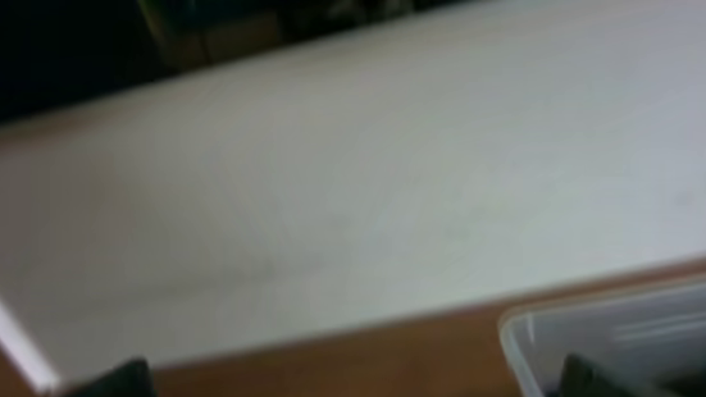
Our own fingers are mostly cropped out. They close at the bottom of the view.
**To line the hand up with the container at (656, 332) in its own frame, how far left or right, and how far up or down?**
272mm to the right / 178mm down

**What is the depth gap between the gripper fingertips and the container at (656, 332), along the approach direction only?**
229mm

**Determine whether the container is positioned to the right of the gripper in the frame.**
yes

